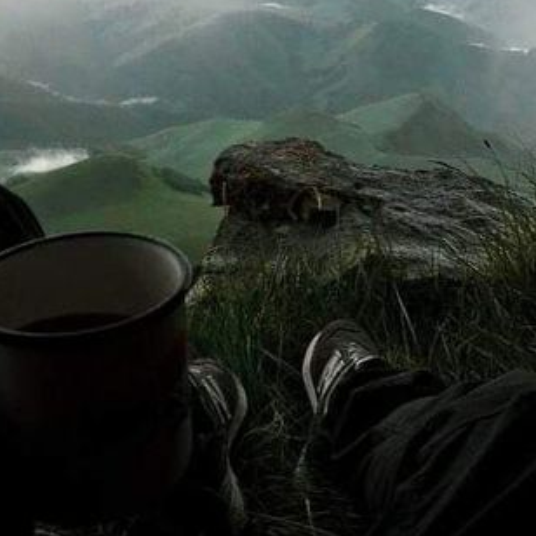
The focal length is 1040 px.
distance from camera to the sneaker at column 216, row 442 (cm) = 113
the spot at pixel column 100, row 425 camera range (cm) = 73
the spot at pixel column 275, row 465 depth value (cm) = 130
